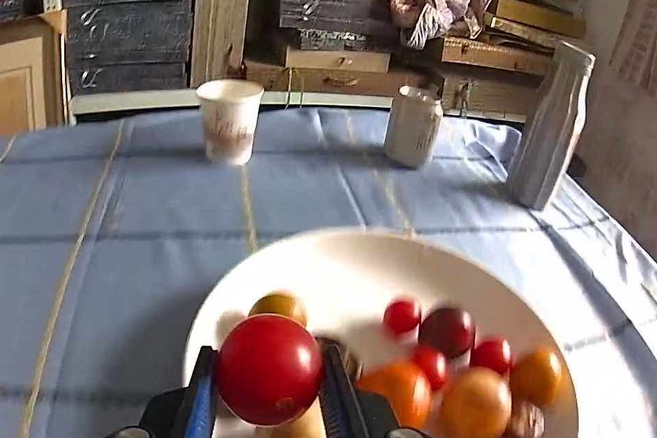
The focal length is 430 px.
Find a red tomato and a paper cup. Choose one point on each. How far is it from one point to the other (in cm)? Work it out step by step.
Red tomato: pixel (271, 370), depth ≈ 10.4 cm
Paper cup: pixel (229, 121), depth ≈ 44.1 cm
Gap in the image plane ≈ 17.7 cm
Depth gap = 44.1 - 10.4 = 33.7 cm
Total distance = √(gap in the image plane² + depth gap²) = √(17.7² + 33.7²) = 38.1 cm
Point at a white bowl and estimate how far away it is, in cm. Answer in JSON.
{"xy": [343, 256], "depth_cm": 32.5}
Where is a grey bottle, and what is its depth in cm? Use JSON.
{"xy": [550, 121], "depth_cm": 40.0}
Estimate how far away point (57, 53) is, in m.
1.009
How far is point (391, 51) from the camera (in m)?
1.256
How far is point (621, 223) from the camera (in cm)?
120.6
